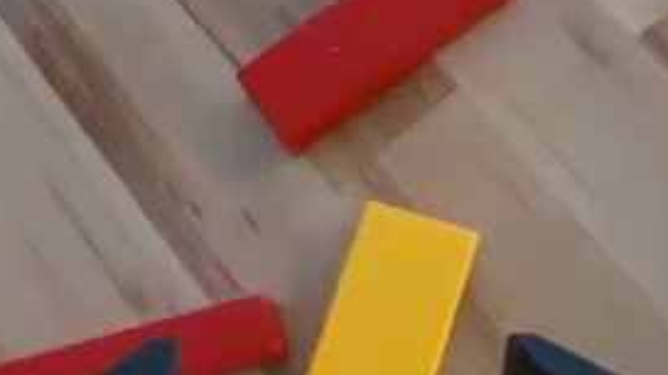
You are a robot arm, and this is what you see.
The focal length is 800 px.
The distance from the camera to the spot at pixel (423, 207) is 21.5 cm.
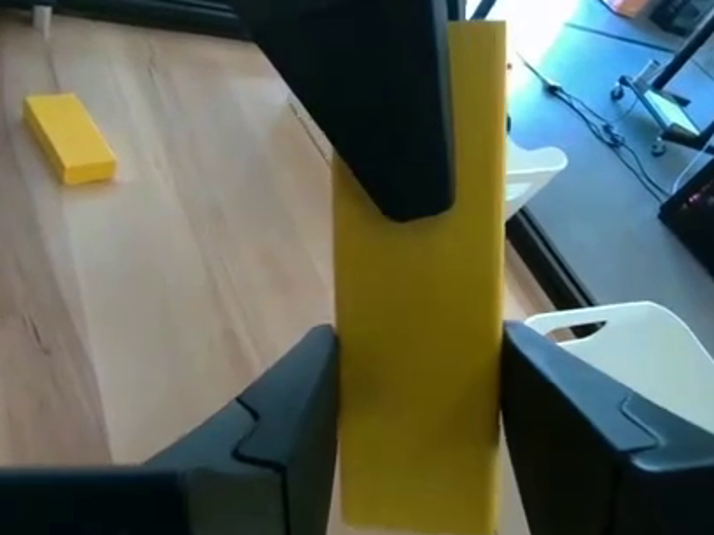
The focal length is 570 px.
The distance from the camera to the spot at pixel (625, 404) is 7.2 cm.
